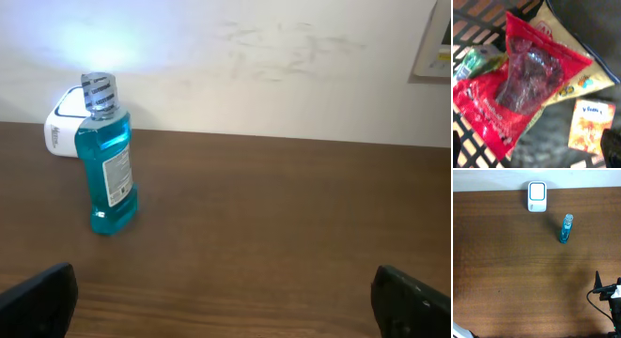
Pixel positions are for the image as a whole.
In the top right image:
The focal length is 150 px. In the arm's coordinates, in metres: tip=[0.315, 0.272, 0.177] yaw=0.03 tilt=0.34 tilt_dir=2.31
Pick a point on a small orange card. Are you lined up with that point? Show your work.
Small orange card: at (591, 126)
Where the gripper would land: (546, 101)
Gap right in the image ≈ 0.058 m
Gap up in the image ≈ -0.045 m
Image right, in the arm's axes = (cos(yaw), sin(yaw)) = (cos(0.03), sin(0.03)) = (1.000, 0.030)
Image up, in the arm's axes = (-sin(yaw), cos(yaw)) = (-0.030, 1.000)
Move = gap right × image right + gap up × image up = 0.058 × (1.000, 0.030) + (-0.045) × (-0.030, 1.000) = (0.059, -0.043) m
New position = tip + move = (0.315, 0.272) + (0.059, -0.043) = (0.374, 0.229) m
Distance to move = √(0.059² + (-0.043)²) = 0.073 m
Lined up (within 0.02 m)? 0.073 ≥ 0.02, so no
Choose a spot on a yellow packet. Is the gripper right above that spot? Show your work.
Yellow packet: at (587, 75)
Where the gripper would land: (546, 101)
Gap right in the image ≈ 0.044 m
Gap up in the image ≈ 0.028 m
Image right, in the arm's axes = (cos(yaw), sin(yaw)) = (cos(0.03), sin(0.03)) = (1.000, 0.030)
Image up, in the arm's axes = (-sin(yaw), cos(yaw)) = (-0.030, 1.000)
Move = gap right × image right + gap up × image up = 0.044 × (1.000, 0.030) + 0.028 × (-0.030, 1.000) = (0.043, 0.029) m
New position = tip + move = (0.315, 0.272) + (0.043, 0.029) = (0.358, 0.301) m
Distance to move = √(0.043² + 0.029²) = 0.052 m
Lined up (within 0.02 m)? 0.052 ≥ 0.02, so no
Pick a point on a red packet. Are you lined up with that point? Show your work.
Red packet: at (522, 88)
Where the gripper would land: (546, 101)
Gap right in the image ≈ -0.025 m
Gap up in the image ≈ 0.015 m
Image right, in the arm's axes = (cos(yaw), sin(yaw)) = (cos(0.03), sin(0.03)) = (1.000, 0.030)
Image up, in the arm's axes = (-sin(yaw), cos(yaw)) = (-0.030, 1.000)
Move = gap right × image right + gap up × image up = -0.025 × (1.000, 0.030) + 0.015 × (-0.030, 1.000) = (-0.025, 0.014) m
New position = tip + move = (0.315, 0.272) + (-0.025, 0.014) = (0.290, 0.286) m
Distance to move = √((-0.025)² + 0.014²) = 0.029 m
Lined up (within 0.02 m)? 0.029 ≥ 0.02, so no
